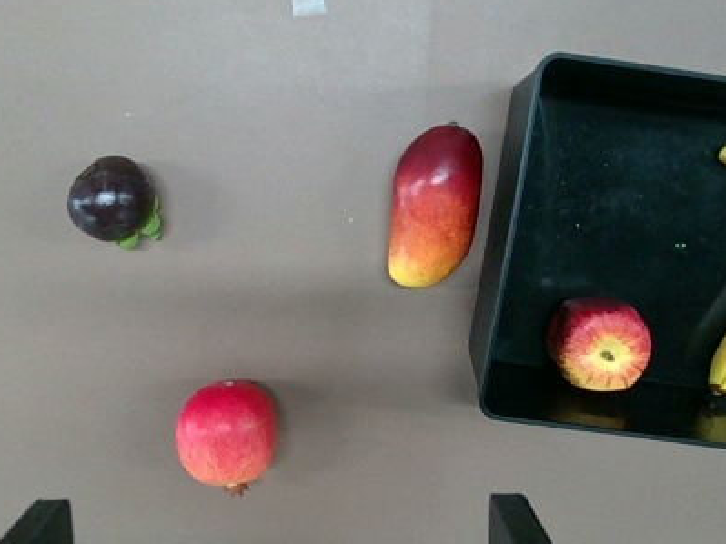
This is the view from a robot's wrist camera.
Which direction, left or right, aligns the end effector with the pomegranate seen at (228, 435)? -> Left.
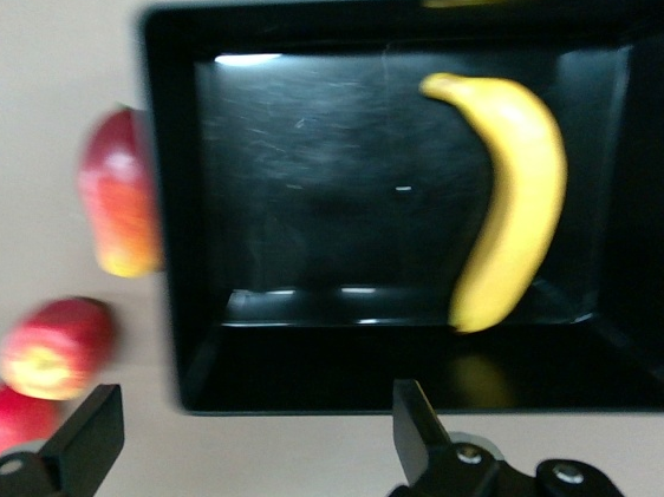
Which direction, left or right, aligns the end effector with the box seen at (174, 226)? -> Left.
